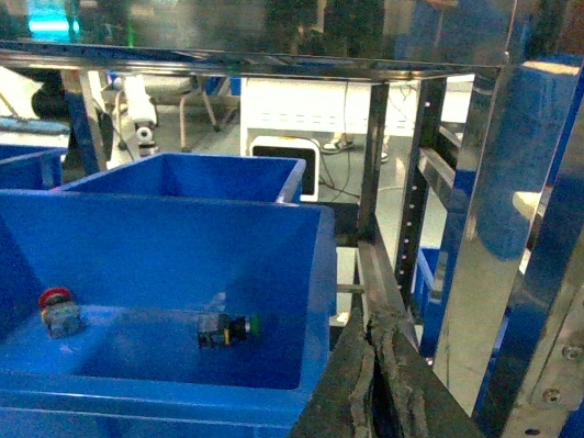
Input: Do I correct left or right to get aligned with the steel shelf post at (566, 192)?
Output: Right
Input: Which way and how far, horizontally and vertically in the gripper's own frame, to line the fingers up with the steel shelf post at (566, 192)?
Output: Right by 14.4 centimeters, then down by 5.8 centimeters
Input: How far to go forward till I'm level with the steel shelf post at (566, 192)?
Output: Roughly 18.4 centimeters
